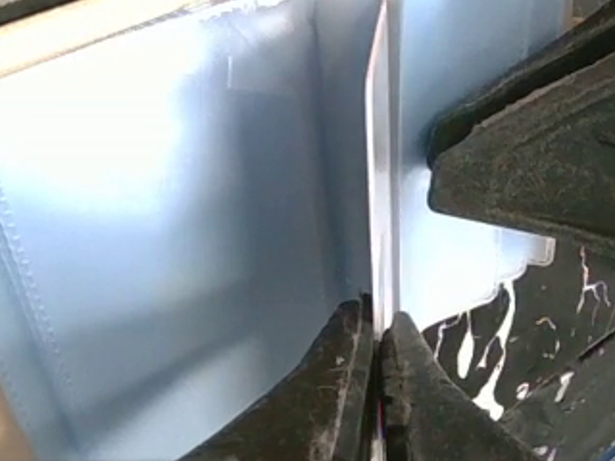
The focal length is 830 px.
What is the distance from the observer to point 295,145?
157 millimetres

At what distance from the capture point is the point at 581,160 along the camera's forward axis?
6.09 inches

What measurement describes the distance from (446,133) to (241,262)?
49mm

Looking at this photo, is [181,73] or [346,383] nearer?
[346,383]

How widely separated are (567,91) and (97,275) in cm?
8.9

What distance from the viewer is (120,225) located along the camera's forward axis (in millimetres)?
139

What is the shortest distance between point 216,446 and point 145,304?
0.065 meters

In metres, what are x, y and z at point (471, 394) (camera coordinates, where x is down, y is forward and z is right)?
(0.048, 0.242, 0.049)

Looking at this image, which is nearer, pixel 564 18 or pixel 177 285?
pixel 177 285

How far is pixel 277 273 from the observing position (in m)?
0.166

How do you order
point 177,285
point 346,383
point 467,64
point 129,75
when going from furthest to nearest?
1. point 467,64
2. point 177,285
3. point 129,75
4. point 346,383

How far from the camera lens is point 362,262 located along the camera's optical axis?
6.83 inches

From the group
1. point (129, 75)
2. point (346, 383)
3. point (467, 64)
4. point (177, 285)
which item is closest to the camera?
point (346, 383)

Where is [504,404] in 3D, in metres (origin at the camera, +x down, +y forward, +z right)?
(0.055, 0.258, 0.063)

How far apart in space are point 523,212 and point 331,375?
0.074m

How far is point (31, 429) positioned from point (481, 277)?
113 mm

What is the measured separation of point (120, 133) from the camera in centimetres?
13.3

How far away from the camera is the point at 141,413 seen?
15.6 cm

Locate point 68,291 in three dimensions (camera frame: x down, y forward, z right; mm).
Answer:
(10, 137, -38)

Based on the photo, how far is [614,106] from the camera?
0.147 m

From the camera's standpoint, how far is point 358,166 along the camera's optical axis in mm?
161
